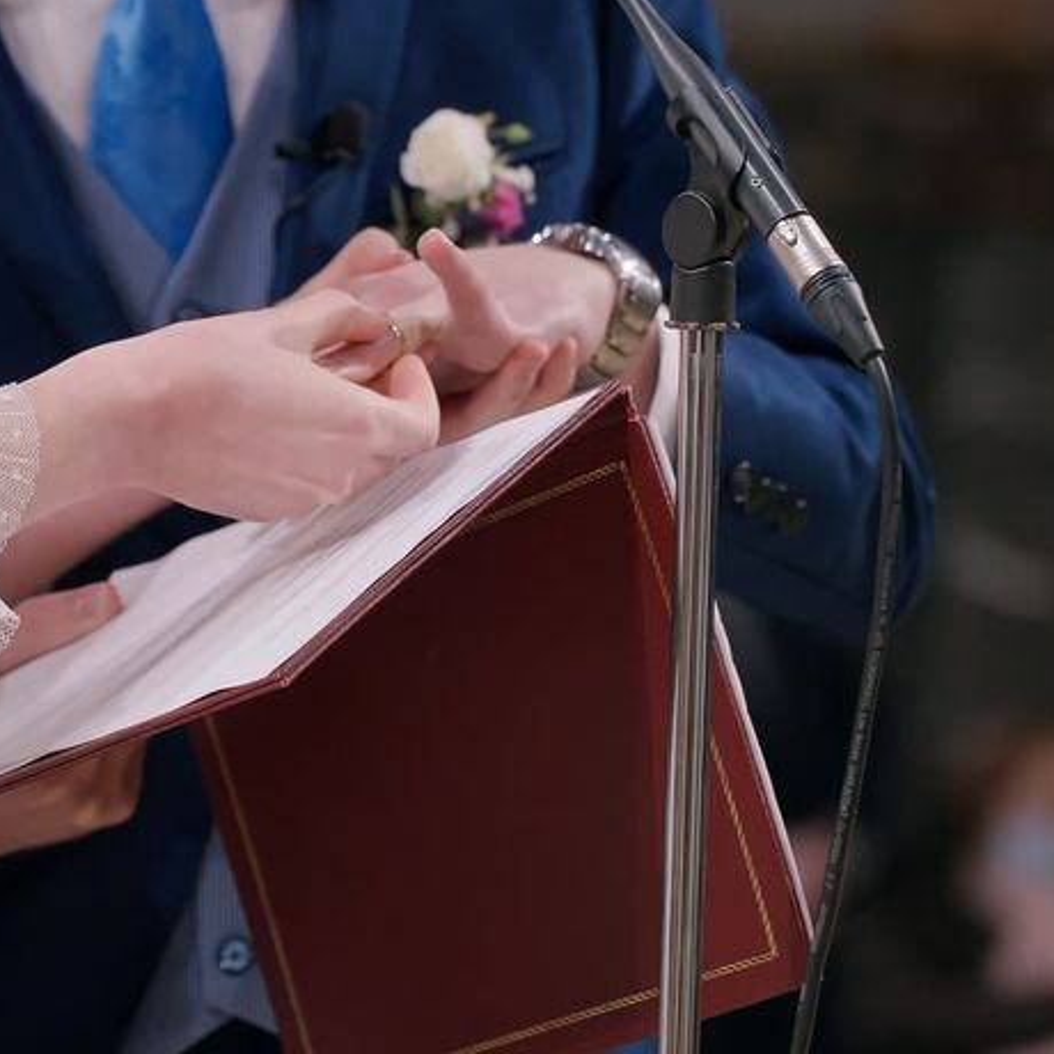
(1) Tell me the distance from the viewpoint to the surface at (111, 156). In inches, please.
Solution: ~68.6 in
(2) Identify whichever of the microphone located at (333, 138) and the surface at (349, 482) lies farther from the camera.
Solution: the microphone located at (333, 138)
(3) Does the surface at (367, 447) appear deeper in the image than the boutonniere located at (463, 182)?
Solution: no
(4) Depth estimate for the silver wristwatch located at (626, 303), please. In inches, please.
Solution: ~66.2 in
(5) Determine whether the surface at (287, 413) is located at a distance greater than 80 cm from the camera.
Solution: yes
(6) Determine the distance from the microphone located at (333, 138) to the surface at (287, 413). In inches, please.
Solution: ~12.5 in
